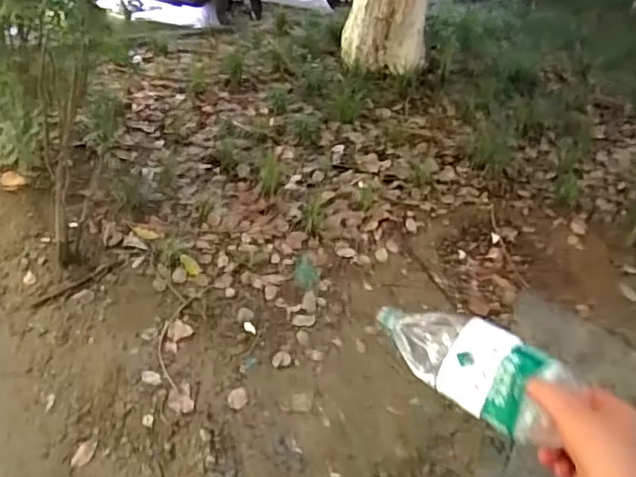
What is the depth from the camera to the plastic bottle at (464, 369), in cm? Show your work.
Edge pixels: (378, 320), (552, 421)
Actual size parallel to the image plane: about 20.7 cm
Apparent size = sqrt((552 - 378)^2 + (421 - 320)^2) = 201 px
Focal length: about 590 px
Distance = focal length * actual size / apparent size = 590 * 20.7 / 201 = 60.8 cm
